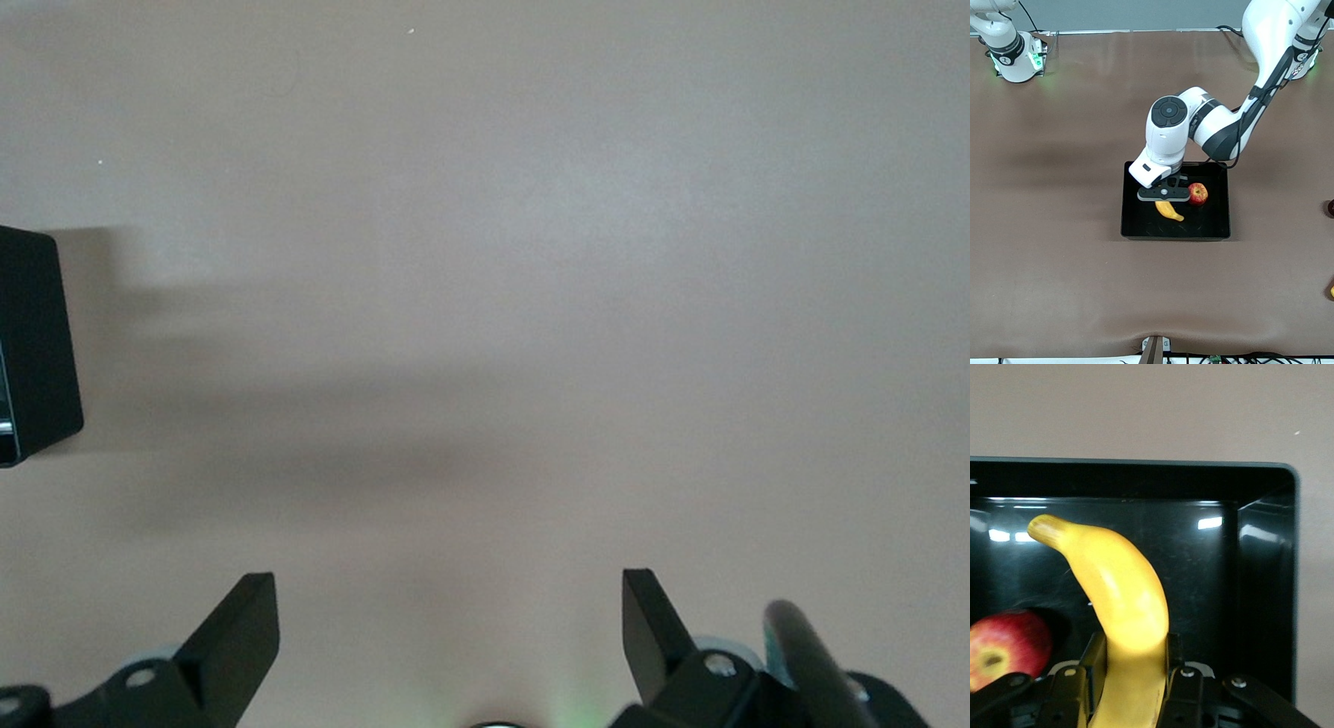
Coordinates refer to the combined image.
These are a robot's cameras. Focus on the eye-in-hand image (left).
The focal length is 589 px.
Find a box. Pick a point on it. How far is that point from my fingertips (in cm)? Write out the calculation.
Where the fingertips would meet: pixel (450, 579), depth ≈ 16.4 cm
Box: pixel (32, 348), depth ≈ 59.1 cm
Forward = object depth - fingertip depth = 59.1 - 16.4 = 42.7 cm
Right of the fingertips ≈ -45.4 cm
Down from the fingertips ≈ -7.8 cm
Distance = sqrt(forward^2 + right^2 + down^2) = sqrt(42.7^2 + (-45.4)^2 + (-7.8)^2) = 62.8 cm
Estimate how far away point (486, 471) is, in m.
0.664
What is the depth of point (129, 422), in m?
0.675
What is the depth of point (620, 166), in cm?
60.7
